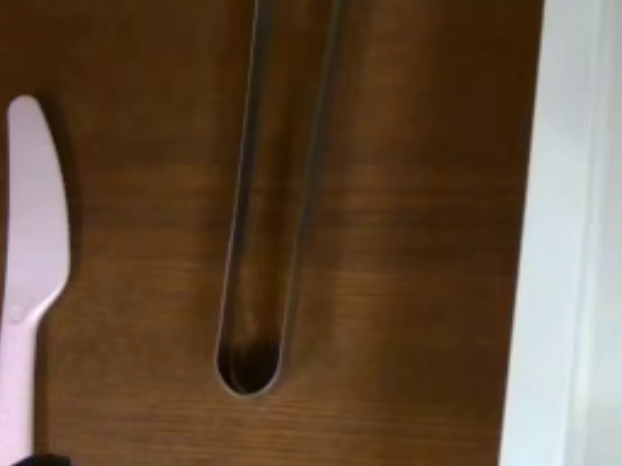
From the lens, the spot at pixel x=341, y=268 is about 275 mm away.
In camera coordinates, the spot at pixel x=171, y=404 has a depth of 277 mm.
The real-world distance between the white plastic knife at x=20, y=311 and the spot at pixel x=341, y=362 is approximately 112 mm.
